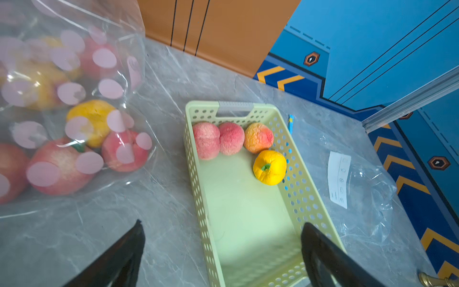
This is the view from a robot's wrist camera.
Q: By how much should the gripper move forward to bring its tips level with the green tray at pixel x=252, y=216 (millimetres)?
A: 150
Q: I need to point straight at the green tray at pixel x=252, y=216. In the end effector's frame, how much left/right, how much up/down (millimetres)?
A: right 53, down 172
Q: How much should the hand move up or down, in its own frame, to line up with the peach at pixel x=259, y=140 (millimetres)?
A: down 63
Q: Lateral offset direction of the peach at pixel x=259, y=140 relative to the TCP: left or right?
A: right
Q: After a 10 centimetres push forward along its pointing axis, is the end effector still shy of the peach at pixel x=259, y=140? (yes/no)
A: Yes.
